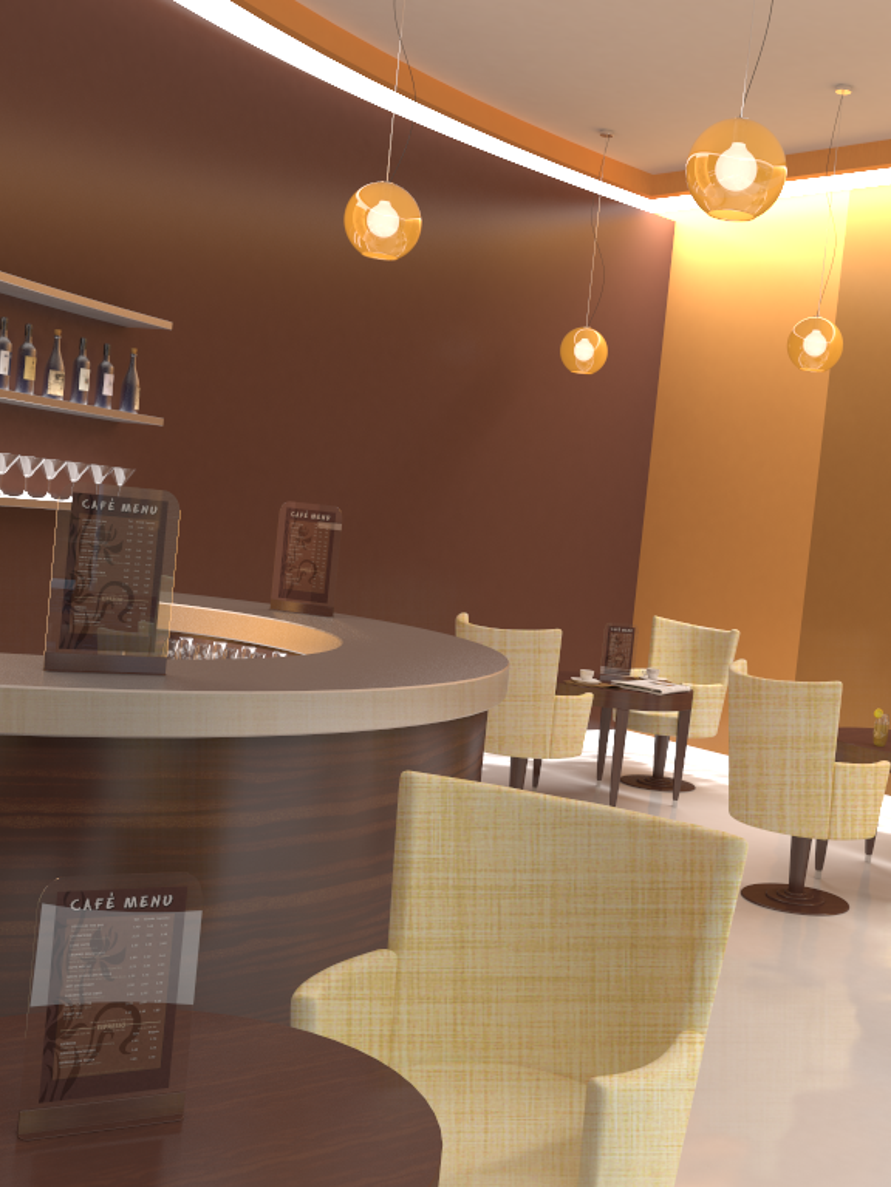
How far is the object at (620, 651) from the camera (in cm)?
784.3
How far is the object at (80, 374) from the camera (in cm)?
600.4
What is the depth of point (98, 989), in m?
1.78
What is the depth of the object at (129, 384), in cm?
632.1
